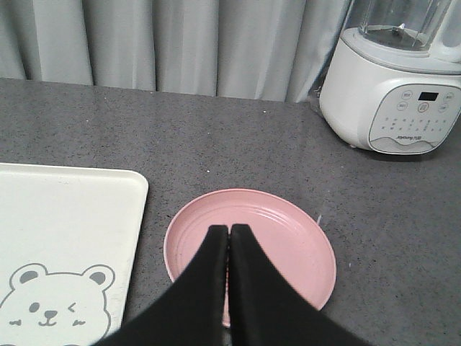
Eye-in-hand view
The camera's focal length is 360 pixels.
How much distance separates the camera from the pink plate in inches? 17.7 inches.
For alignment with the pink plate, what lateral step should the arm take in inches? Right by 3.4 inches.
